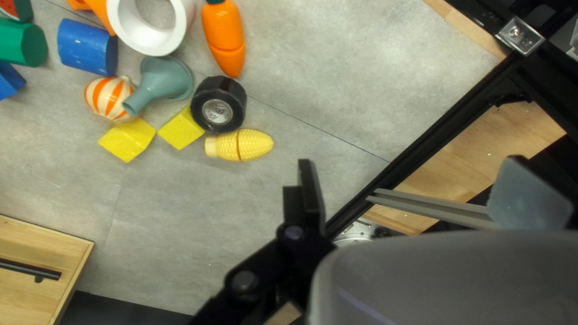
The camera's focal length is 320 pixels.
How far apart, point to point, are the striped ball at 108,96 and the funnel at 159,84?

approximately 49 mm

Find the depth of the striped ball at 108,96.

approximately 314 mm

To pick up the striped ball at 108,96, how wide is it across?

approximately 37 mm

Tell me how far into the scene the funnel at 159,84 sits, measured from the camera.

approximately 323 mm

